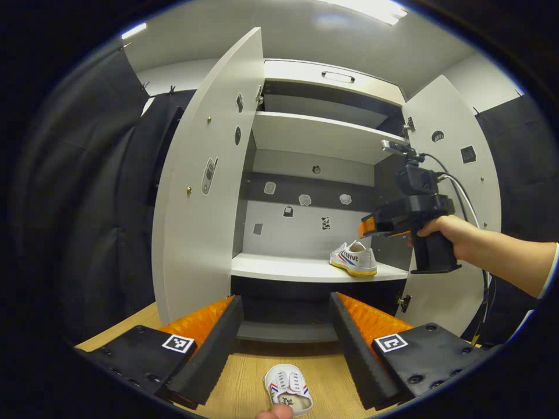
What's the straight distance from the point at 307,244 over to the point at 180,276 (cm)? 53.9 cm.
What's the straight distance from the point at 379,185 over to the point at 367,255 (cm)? 40.0 cm.
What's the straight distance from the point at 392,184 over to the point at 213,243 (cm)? 58.6 cm.
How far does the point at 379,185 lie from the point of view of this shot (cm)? 63.8 cm.
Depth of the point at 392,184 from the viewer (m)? 0.551 m.
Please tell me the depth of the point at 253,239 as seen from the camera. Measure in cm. 66.5 cm.
